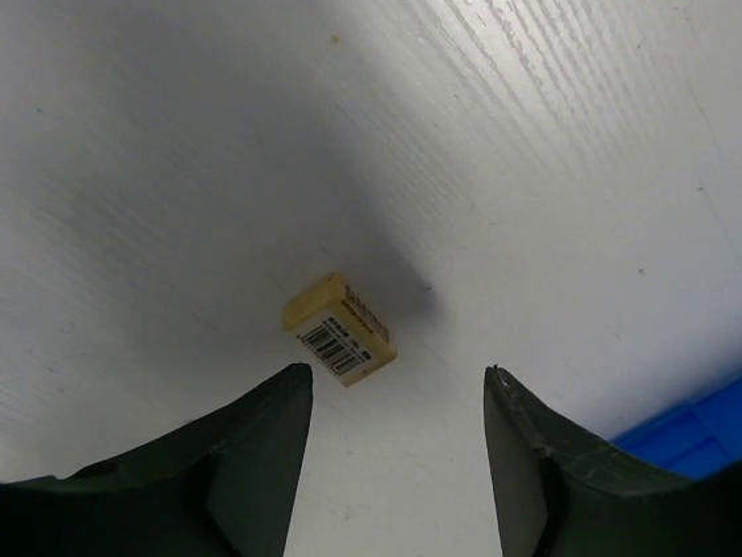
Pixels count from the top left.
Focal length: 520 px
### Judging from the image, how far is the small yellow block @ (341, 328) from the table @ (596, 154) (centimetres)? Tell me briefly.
It comes to 9.3 centimetres.

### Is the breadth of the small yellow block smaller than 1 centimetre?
no

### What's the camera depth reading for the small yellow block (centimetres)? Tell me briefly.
The depth is 16.1 centimetres.

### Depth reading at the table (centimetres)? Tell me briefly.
Looks like 15.3 centimetres.

